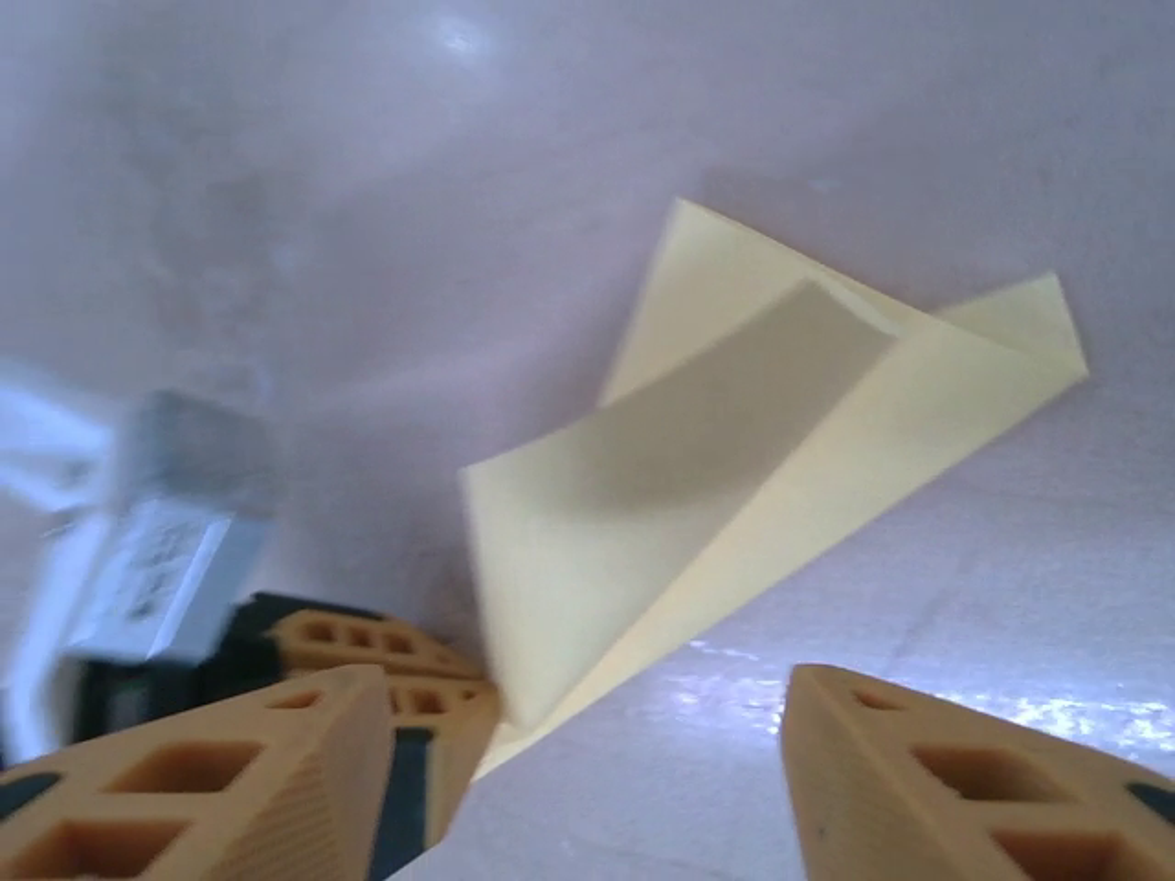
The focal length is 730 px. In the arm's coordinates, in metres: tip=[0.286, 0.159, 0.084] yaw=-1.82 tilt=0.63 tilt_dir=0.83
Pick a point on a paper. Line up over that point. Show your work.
Paper: pixel (781, 402)
Spot straight below the gripper: (778, 542)
Error right in the picture ~ 0.000 m
Error up in the picture ~ 0.030 m
Picture right, in the arm's axes = (cos(yaw), sin(yaw)) = (cos(-1.82), sin(-1.82)) = (-0.247, -0.969)
Picture up, in the arm's axes = (-sin(yaw), cos(yaw)) = (0.969, -0.247)
Move = error right * picture right + error up * picture up = 0.000 * (-0.247, -0.969) + 0.030 * (0.969, -0.247) = (0.029, -0.007) m
Goal = tip + move = (0.286, 0.159) + (0.029, -0.007) = (0.315, 0.152) m
Distance to move = sqrt(0.029**2 + (-0.007)**2) = 0.030 m
Already lined up (within 0.02 m)? 0.030 >= 0.02, so no
